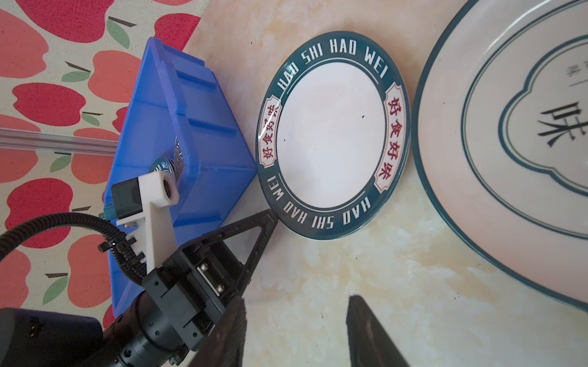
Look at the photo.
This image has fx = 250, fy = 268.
distance from camera to the spot at (522, 240)? Give it in centimetres. Return JSON.
Answer:
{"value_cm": 14.6}
The spot at (308, 284) or the spot at (404, 166): which one is farther away from the camera? Return JSON.
Answer:
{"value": "spot at (308, 284)"}
Is the spot at (50, 48) nearer to the camera than the spot at (327, 124), or the other way round? Return JSON.
Answer:
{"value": "spot at (327, 124)"}
